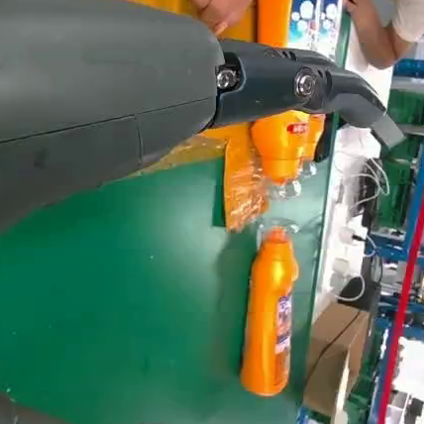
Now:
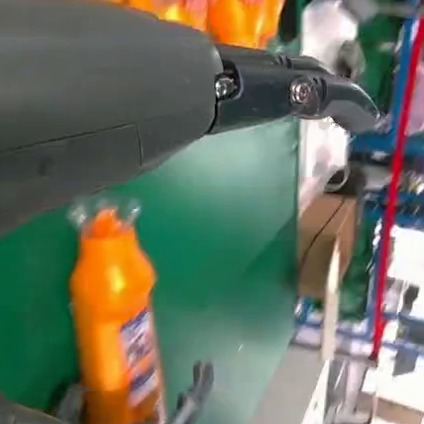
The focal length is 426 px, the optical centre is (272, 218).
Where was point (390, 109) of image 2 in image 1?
[406, 217]
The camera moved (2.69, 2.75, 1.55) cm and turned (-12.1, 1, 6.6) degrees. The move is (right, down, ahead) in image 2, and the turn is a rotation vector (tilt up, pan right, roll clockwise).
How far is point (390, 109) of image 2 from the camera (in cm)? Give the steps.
Match in image 1: (406, 217)
Lens distortion: small
Corrected for the turn = (406, 217) rotated by (12.1, -1, -6.6) degrees = (395, 111)
Shift in x = 395 − 390 = 5 px, too small to triangulate
Depth by eye ≈ 220.7 cm
